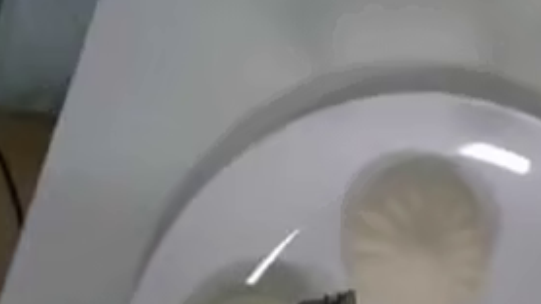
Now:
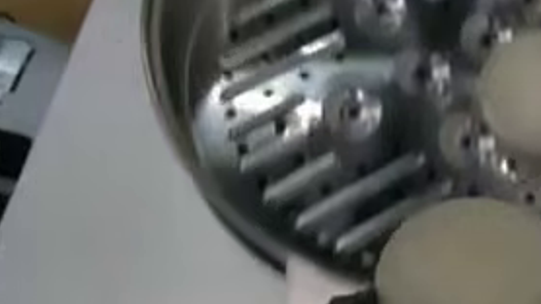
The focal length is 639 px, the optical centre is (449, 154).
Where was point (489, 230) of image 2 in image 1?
out of view
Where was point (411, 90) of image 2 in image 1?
out of view
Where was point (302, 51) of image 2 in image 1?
out of view
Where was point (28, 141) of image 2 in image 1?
out of view
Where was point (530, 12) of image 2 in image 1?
out of view
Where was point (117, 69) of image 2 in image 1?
out of view
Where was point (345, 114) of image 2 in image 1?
out of view
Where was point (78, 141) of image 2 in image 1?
out of view
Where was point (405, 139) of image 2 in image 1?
out of view
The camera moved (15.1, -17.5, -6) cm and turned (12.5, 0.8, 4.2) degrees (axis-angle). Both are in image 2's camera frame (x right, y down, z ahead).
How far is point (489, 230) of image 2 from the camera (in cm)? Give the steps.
Match in image 1: out of view, so can't triangulate
Depth ≈ 23.1 cm
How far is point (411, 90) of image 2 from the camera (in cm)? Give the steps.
Match in image 1: out of view, so can't triangulate
Depth ≈ 39.9 cm
